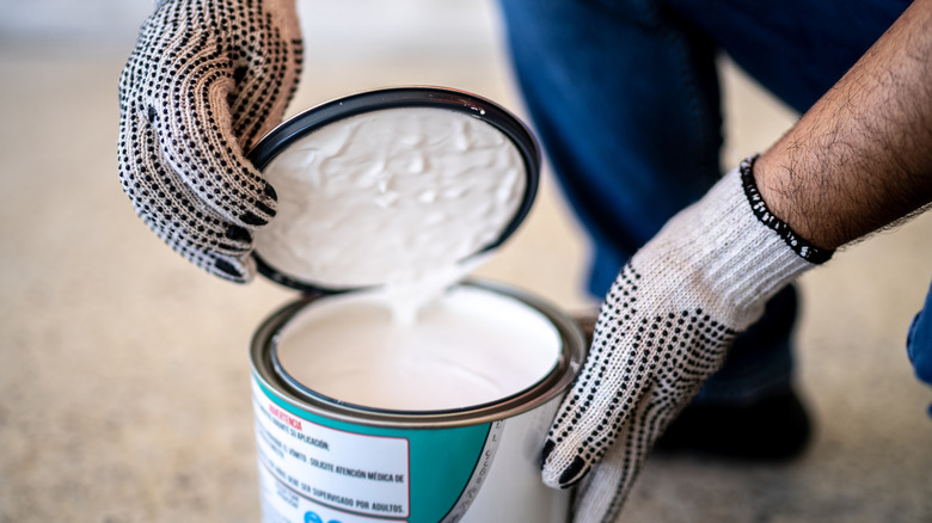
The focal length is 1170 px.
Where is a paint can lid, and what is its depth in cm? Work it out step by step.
Location: (392, 186)
Endpoints: (256, 232), (538, 148)
Span in the image = √((538 - 256)² + (232 - 148)²) = 294 px
Physical span ≈ 15.9 cm
Depth = focal length · physical span / span in the image = 1170 · 15.9 / 294 = 63.3 cm
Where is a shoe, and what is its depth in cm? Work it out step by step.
Location: (741, 430)
Endpoints: (661, 436), (810, 425)
Span in the image = √((810 - 661)² + (436 - 425)²) = 149 px
Physical span ≈ 10.1 cm
Depth = focal length · physical span / span in the image = 1170 · 10.1 / 149 = 79.3 cm
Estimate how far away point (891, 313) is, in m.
0.99
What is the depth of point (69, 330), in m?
0.91
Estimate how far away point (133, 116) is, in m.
0.55
